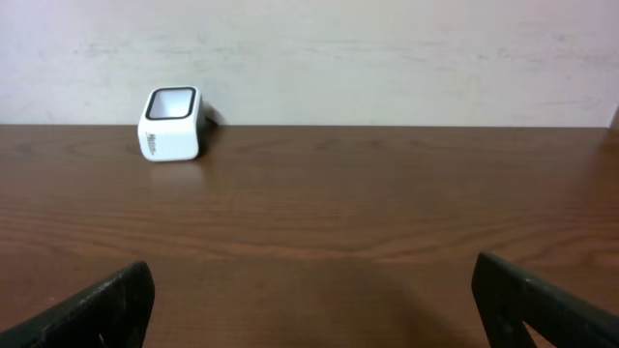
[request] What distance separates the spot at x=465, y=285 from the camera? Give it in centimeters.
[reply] 29 cm
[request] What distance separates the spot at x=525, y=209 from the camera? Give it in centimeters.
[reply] 38 cm
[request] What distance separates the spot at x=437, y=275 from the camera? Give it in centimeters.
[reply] 30 cm
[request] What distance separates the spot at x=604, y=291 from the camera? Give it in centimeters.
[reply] 28 cm
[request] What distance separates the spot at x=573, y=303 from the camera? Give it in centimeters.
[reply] 6 cm
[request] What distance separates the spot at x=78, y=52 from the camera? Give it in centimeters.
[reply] 55 cm
